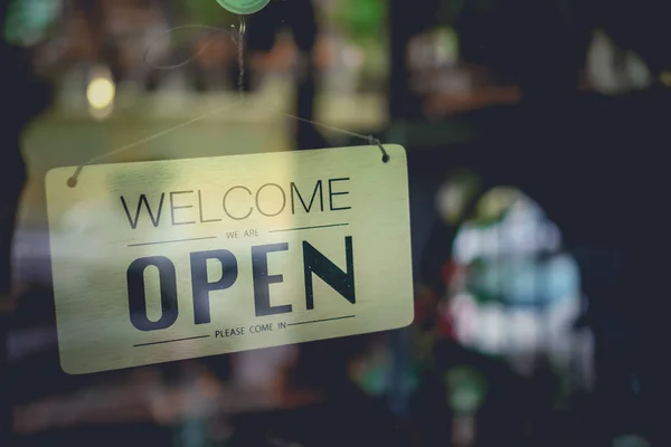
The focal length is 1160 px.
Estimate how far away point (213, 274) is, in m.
0.884
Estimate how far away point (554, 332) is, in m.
1.007
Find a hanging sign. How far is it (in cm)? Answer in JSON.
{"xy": [227, 253], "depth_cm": 88.6}
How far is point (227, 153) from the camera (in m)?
0.887
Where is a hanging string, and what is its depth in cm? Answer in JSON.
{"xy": [239, 87], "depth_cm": 89.4}
